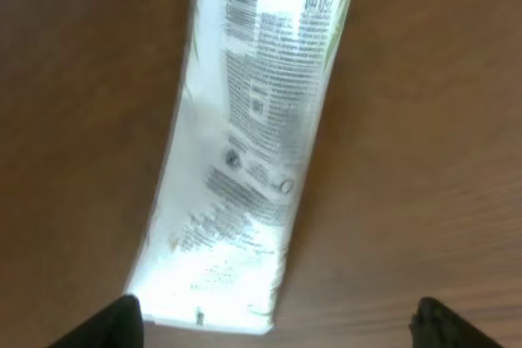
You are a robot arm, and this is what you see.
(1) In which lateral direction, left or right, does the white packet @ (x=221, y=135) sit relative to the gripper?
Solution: The white packet @ (x=221, y=135) is positioned to the gripper's left.
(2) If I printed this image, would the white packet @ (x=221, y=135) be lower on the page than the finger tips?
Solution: No.
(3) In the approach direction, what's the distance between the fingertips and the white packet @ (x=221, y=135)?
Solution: The remaining forward travel before the fingers are even with the white packet @ (x=221, y=135) is 10.0 cm.
